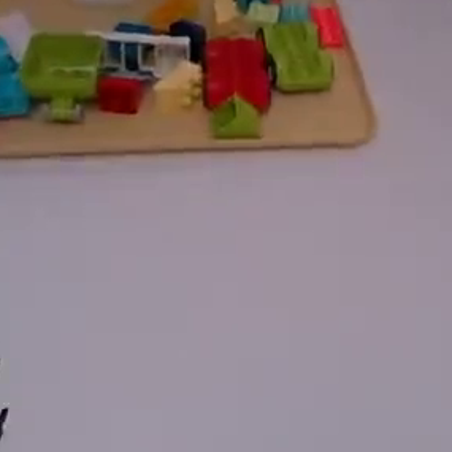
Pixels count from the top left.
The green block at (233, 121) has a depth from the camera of 54 cm.
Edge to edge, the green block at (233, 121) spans 4 cm.
